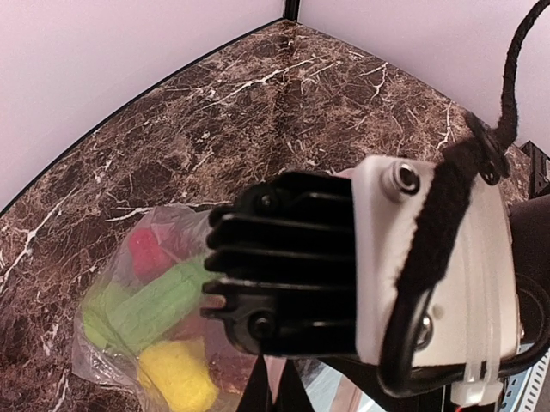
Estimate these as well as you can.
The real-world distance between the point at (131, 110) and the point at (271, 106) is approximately 9.8 in.
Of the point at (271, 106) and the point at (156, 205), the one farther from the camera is the point at (271, 106).
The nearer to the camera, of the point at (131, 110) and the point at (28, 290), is the point at (28, 290).
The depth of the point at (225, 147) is 16.8 in.
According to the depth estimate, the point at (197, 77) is 20.2 in from the camera.
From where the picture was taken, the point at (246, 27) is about 24.7 in away.
